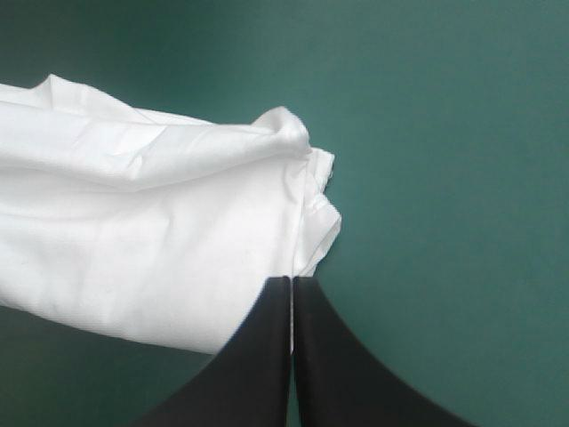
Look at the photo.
does the surface at (511, 185) exceed 19 cm in distance from the camera Answer: Yes
Estimate, in the real 3D scene, the distance from the surface at (41, 407) to the surface at (204, 181). Answer: 17.0 cm
Estimate the distance from the camera to the surface at (459, 322). Answer: 27.1 cm
Can you tell how far the surface at (41, 407) is from the camera? Answer: 27.0 cm
